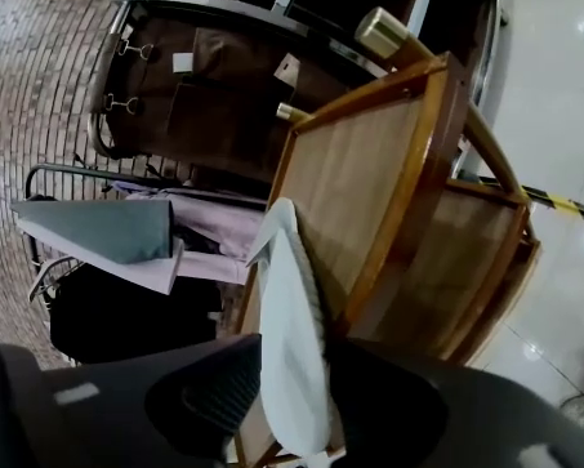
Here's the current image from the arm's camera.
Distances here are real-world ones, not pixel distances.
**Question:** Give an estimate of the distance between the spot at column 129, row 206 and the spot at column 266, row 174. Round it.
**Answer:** 29 cm

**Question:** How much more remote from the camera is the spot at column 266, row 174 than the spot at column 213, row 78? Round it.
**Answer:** 16 cm

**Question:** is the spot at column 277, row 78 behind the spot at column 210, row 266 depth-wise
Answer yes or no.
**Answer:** no

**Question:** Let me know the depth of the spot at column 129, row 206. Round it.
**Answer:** 32 cm

